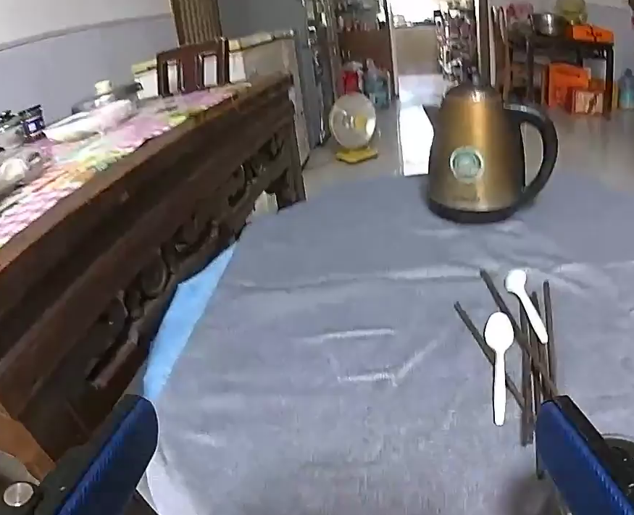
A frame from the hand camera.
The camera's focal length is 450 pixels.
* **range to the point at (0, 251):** 34.0 centimeters.
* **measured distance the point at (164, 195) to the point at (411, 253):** 35.4 centimeters.
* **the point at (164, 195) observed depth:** 57.6 centimeters.
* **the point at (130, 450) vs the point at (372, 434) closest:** The point at (130, 450).
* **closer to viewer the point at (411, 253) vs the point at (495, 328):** The point at (495, 328).
